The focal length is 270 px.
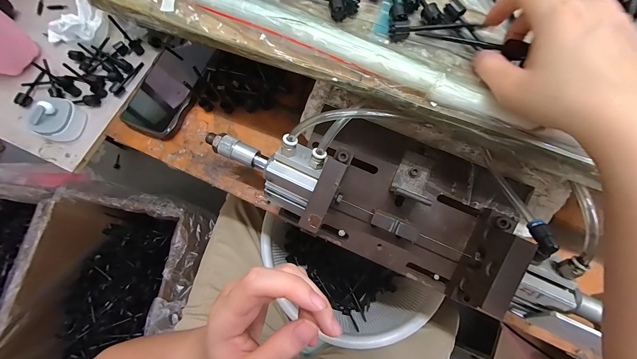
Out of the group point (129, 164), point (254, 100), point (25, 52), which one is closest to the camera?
point (254, 100)

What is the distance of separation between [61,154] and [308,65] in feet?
1.216

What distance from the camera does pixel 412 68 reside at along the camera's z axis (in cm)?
21.3

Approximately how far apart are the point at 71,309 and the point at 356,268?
0.729 metres

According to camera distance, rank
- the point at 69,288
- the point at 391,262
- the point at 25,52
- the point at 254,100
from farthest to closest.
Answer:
the point at 69,288
the point at 25,52
the point at 254,100
the point at 391,262

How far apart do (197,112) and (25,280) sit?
58.1cm

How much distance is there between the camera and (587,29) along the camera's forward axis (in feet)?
0.507

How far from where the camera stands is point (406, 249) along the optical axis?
0.308 m

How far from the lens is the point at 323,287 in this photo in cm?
56.8

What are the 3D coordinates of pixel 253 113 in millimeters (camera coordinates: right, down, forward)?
(-92, -93, 376)

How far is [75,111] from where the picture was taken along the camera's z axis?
36.3cm

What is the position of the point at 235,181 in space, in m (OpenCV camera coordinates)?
(-0.111, 0.002, 0.356)

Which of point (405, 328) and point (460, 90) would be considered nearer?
point (460, 90)

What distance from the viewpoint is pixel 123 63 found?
390 millimetres

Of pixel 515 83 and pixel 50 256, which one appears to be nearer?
pixel 515 83

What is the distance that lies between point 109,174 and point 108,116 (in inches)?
35.60

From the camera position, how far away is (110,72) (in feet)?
1.265

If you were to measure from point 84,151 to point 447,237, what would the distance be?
479 mm

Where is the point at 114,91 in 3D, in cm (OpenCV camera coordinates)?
(-29.4, -12.6, 38.5)

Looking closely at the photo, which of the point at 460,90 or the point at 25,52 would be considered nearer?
the point at 460,90

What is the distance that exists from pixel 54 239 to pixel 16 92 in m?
0.404

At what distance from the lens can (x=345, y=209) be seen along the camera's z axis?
1.035 ft

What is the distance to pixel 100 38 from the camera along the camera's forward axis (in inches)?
15.61
